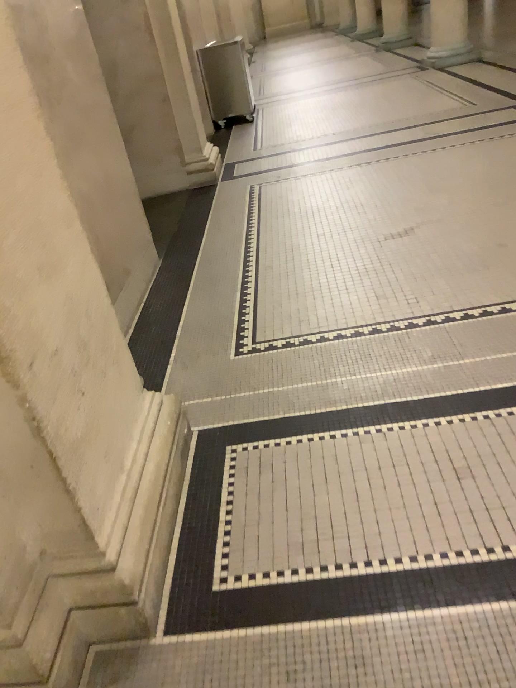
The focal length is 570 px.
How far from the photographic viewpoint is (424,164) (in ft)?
15.2

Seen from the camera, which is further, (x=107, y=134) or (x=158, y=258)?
(x=158, y=258)

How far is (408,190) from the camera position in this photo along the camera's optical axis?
412cm

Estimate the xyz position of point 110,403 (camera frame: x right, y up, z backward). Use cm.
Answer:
(-43, -19, -166)

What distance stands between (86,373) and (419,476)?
1.05m

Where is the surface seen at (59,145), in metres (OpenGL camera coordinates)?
(-0.86, 0.84, -2.48)

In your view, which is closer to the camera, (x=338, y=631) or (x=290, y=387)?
(x=338, y=631)

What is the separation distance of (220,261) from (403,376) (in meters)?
1.75

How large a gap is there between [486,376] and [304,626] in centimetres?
118

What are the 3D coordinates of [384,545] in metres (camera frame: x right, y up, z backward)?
(0.35, -0.57, -1.56)

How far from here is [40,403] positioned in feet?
4.16

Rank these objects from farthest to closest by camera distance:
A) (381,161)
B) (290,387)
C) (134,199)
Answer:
(381,161), (134,199), (290,387)

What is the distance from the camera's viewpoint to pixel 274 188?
4859 millimetres

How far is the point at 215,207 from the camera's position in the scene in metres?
4.67

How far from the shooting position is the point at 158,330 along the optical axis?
117 inches

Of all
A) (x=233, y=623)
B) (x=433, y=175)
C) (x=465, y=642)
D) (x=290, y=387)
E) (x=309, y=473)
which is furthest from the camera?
(x=433, y=175)

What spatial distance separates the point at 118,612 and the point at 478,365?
1532 mm

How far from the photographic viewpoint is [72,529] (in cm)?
142

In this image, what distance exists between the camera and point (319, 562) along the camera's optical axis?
1558 millimetres

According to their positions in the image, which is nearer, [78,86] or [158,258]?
[78,86]

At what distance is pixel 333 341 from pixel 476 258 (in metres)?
1.02

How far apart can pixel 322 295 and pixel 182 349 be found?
780 mm

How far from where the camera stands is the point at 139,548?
4.86 ft
